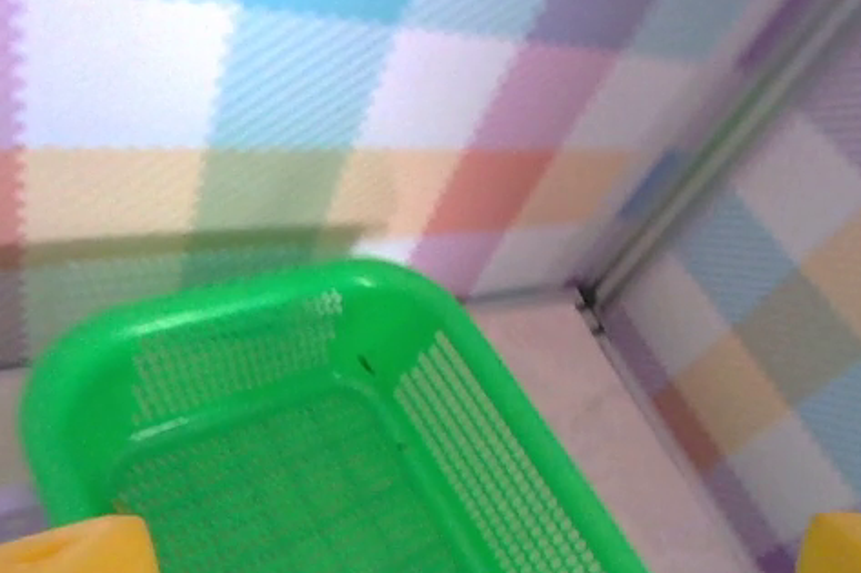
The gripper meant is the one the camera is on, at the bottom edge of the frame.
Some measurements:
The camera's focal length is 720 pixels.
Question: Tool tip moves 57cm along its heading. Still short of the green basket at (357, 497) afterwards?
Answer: no

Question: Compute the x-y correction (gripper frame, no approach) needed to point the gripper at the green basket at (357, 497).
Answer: left by 7.4cm, then down by 25.9cm

